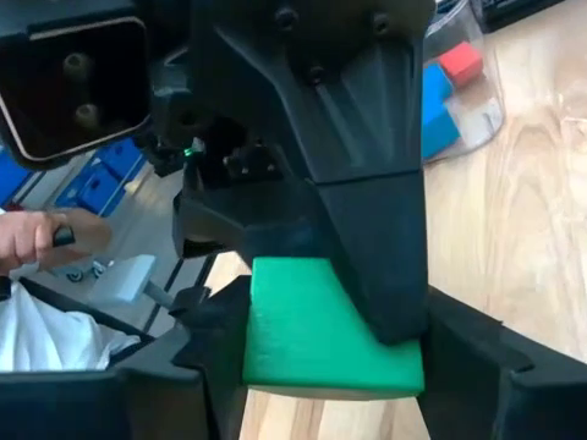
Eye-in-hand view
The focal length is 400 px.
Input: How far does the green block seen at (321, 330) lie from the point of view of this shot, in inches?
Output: 3.4 inches.
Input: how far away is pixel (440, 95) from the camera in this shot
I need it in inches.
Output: 13.0 inches.
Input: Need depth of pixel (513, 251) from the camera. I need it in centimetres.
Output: 23.0 centimetres.
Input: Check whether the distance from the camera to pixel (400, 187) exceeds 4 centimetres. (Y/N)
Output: Y.
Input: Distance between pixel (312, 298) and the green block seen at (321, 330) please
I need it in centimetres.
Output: 0.7 centimetres.
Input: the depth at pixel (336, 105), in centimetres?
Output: 9.5 centimetres.
